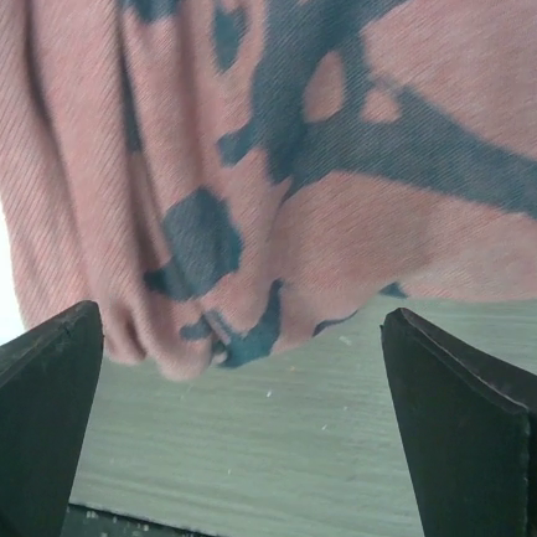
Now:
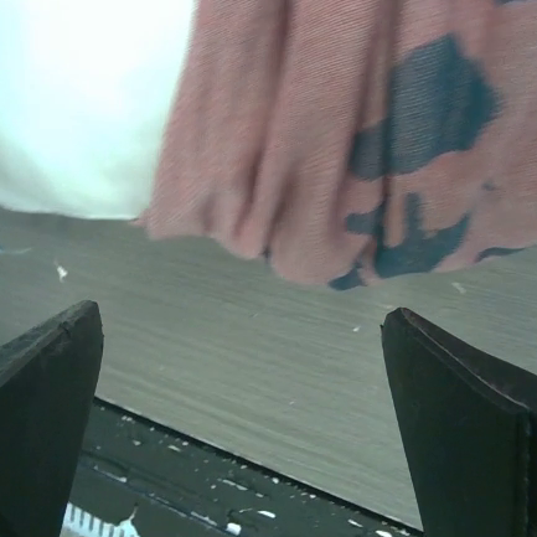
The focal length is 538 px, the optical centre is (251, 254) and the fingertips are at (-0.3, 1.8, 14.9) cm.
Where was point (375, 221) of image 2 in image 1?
[205, 328]
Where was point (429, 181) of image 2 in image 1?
[220, 298]
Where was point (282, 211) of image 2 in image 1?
[133, 331]
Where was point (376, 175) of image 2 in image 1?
[186, 297]
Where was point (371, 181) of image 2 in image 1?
[185, 302]
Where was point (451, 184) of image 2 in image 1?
[235, 298]
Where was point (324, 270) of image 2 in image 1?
[181, 371]
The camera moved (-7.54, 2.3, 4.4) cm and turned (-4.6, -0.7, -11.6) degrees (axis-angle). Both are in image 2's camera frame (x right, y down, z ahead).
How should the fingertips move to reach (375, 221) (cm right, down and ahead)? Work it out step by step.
In image 1: (205, 328)
Lens distortion: small
Corrected for the turn = (205, 328) rotated by (4.6, 0.7, 11.6) degrees = (202, 275)
Parallax in x = 202 − 375 = -173 px
Pixels from centre = 202 − 251 = -49 px
Depth = (focal length × move right − pixels from centre × move ahead) ÷ parallax = (538 × (-7.54) − (-49) × 4.4) ÷ (-173) = (-4056.52 − (-215.6)) ÷ (-173) = -3840.92 ÷ (-173) = 22.2 cm
Right of the camera = (x − centre x) × depth ÷ focal length = (375 − 251) × 22.2 ÷ 538 = 5.1 cm
Down from the camera = (y − centre y) × depth ÷ focal length = (221 − 254) × 22.2 ÷ 538 = -1.4 cm
From the fingertips = (right, down, depth) − fingertips = (5.1, -1.4, 22.2) − (-0.3, 1.8, 14.9) = (5.4, -3.2, 7.3) cm
Is that point where the fingertips would close? no
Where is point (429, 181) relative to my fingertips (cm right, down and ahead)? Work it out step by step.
In image 1: (220, 298)
Lens distortion: small
Corrected for the turn = (220, 298) rotated by (4.6, 0.7, 11.6) degrees = (223, 249)
Parallax in x = 223 − 429 = -206 px
Pixels from centre = 223 − 251 = -28 px
Depth = (focal length × move right − pixels from centre × move ahead) ÷ parallax = (538 × (-7.54) − (-28) × 4.4) ÷ (-206) = (-4056.52 − (-123.2)) ÷ (-206) = -3933.32 ÷ (-206) = 19.1 cm
Right of the camera = (x − centre x) × depth ÷ focal length = (429 − 251) × 19.1 ÷ 538 = 6.3 cm
Down from the camera = (y − centre y) × depth ÷ focal length = (181 − 254) × 19.1 ÷ 538 = -2.6 cm
From the fingertips = (right, down, depth) − fingertips = (6.3, -2.6, 19.1) − (-0.3, 1.8, 14.9) = (6.6, -4.4, 4.2) cm
Is that point where the fingertips would close? no
